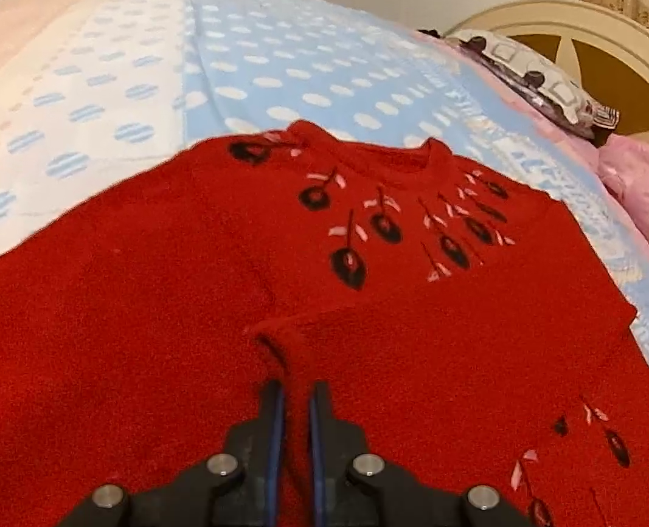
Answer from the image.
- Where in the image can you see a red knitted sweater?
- (75, 346)
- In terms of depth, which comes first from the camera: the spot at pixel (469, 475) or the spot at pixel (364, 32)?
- The spot at pixel (469, 475).
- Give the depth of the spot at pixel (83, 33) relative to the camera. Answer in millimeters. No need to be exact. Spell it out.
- Three hundred fifty-seven millimetres.
